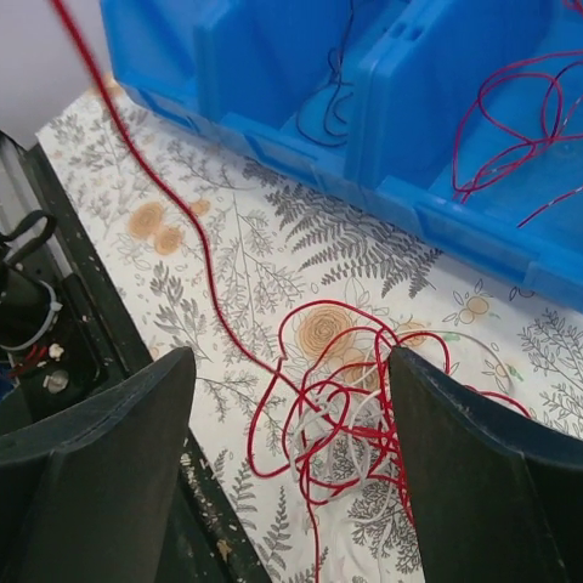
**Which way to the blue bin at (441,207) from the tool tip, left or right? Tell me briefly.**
Looks like right.

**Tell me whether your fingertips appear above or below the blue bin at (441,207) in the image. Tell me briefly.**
The fingertips appear below the blue bin at (441,207) in the image.

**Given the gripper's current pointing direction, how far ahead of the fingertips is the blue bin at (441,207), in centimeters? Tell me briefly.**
The blue bin at (441,207): 12.9cm.

